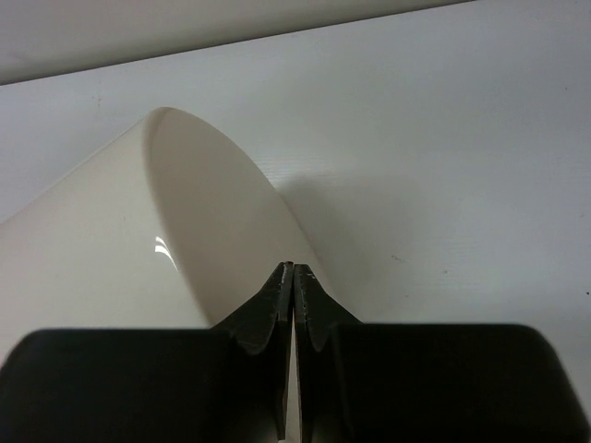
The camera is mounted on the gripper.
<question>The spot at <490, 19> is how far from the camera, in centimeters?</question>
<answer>Roughly 33.5 centimeters</answer>
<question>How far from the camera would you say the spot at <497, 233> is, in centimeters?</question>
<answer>Roughly 32.5 centimeters</answer>
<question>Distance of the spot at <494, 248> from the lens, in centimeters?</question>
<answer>Roughly 32.5 centimeters</answer>
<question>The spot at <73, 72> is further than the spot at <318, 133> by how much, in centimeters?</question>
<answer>Roughly 10.9 centimeters</answer>
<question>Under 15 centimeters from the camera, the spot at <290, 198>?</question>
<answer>No</answer>
